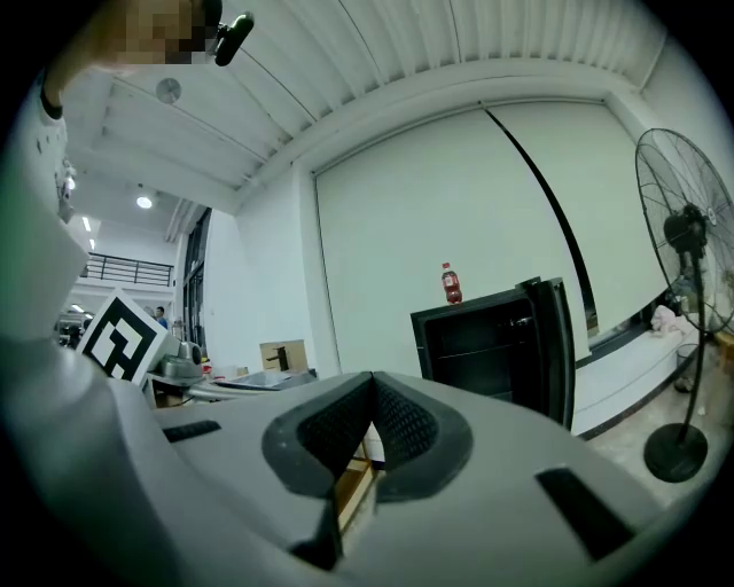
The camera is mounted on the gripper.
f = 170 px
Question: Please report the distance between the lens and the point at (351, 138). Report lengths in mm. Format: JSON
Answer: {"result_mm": 1345}

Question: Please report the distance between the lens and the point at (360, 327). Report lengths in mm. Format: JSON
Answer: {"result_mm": 1240}

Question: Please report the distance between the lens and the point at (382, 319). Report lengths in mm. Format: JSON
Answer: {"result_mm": 1175}

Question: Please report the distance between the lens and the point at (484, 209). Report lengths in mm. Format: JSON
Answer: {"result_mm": 939}

